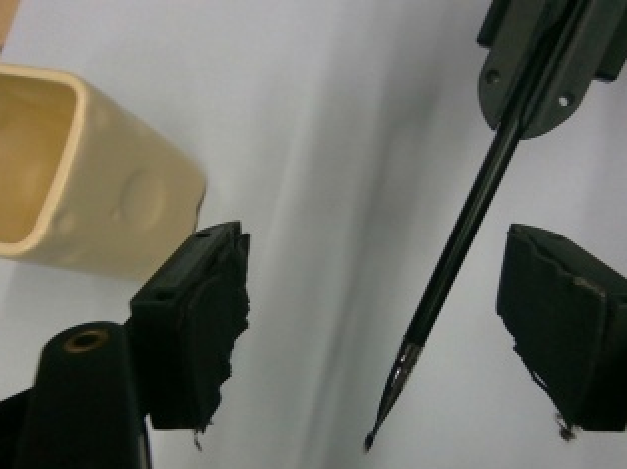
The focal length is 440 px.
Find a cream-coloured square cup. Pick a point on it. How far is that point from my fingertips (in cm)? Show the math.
Where the fingertips would meet: at (370, 268), depth ≈ 11.4 cm
Cream-coloured square cup: at (52, 184), depth ≈ 17.3 cm
Ahead = object depth − fingertip depth = 17.3 − 11.4 = 5.9 cm
Right of the fingertips ≈ -12.2 cm
Down from the fingertips ≈ -3.0 cm
Straight-line distance = √(ahead² + right² + down²) = √(5.9² + (-12.2)² + (-3.0)²) = 13.9 cm
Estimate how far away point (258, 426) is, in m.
0.25
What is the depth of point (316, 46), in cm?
28.9
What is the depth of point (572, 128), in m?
0.24
